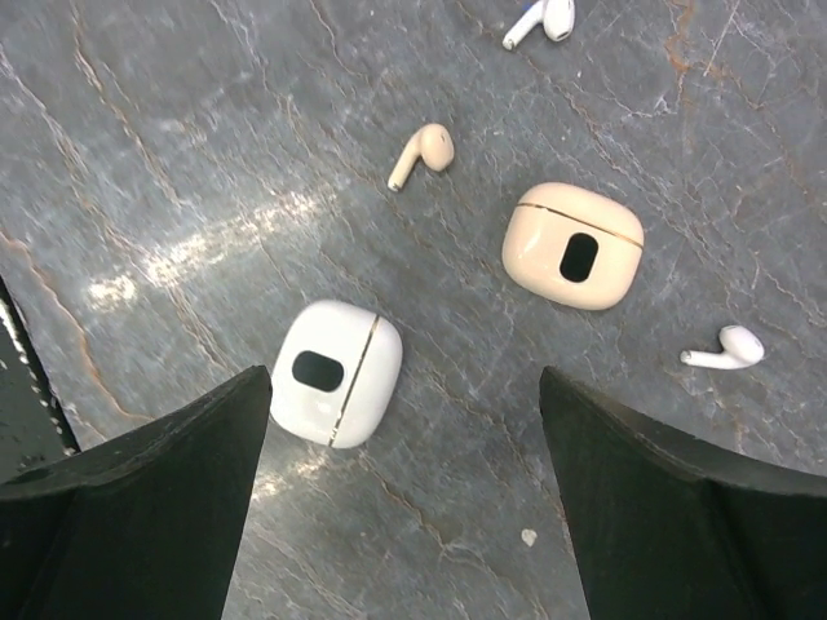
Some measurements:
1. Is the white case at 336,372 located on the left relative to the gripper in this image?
Yes
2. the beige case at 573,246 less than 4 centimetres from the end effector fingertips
No
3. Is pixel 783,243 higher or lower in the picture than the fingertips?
Higher
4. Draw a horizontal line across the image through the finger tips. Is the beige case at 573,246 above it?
Yes
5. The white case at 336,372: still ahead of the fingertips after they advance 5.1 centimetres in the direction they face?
No
